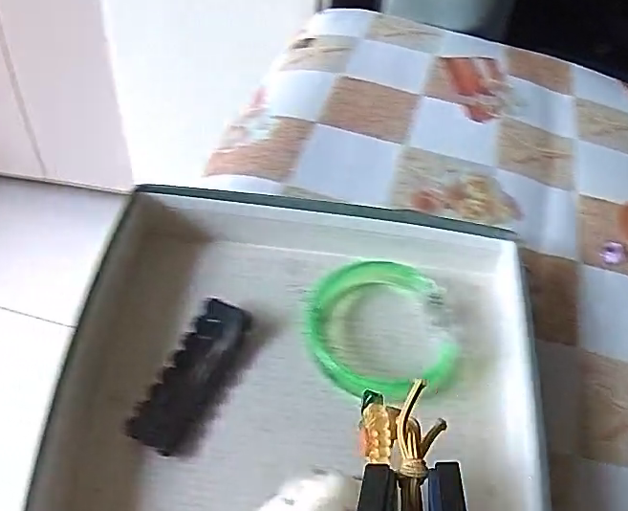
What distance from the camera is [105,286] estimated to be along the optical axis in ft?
0.901

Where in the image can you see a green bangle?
[379,326]

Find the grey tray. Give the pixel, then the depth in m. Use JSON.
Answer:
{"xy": [528, 363], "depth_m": 0.249}

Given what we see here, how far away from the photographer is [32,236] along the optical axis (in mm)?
1065

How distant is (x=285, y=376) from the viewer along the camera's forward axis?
27.1 cm

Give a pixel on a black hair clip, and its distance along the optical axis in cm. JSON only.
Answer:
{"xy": [193, 379], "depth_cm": 26.0}

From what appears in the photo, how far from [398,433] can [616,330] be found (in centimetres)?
22.5

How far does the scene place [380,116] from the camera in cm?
41.3

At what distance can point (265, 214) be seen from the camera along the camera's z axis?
310 mm

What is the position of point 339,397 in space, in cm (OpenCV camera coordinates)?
(1.1, 6.5, 26.5)

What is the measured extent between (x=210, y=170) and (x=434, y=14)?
274mm

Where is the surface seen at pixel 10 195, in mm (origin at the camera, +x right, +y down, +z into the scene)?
(-648, -141, 1132)

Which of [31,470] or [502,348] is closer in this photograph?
[31,470]

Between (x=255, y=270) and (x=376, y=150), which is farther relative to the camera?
(x=376, y=150)

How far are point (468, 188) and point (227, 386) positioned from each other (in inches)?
7.95

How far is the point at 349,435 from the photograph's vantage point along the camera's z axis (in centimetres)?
25.3

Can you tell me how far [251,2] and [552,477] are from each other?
510mm

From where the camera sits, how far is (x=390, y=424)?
5.43 inches

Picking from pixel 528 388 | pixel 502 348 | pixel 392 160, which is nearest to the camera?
pixel 528 388

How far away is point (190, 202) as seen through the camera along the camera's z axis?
30.9 centimetres
